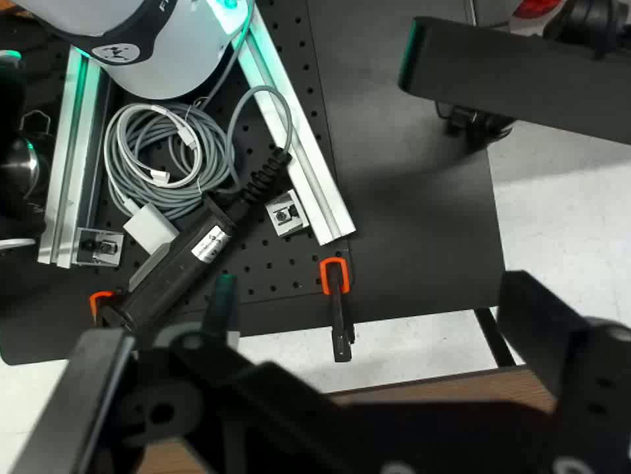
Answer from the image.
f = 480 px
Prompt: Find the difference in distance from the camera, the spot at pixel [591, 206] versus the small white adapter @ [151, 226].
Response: 0.629 meters

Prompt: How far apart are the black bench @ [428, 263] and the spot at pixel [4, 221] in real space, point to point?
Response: 0.440 meters

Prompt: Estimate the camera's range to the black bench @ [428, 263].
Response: 0.527 meters

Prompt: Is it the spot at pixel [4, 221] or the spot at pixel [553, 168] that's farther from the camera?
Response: the spot at pixel [553, 168]

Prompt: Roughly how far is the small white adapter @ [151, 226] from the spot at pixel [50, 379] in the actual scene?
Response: 1.137 meters

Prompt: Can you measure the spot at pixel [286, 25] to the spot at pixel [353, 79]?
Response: 0.098 meters

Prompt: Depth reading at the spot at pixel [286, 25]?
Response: 0.534 meters

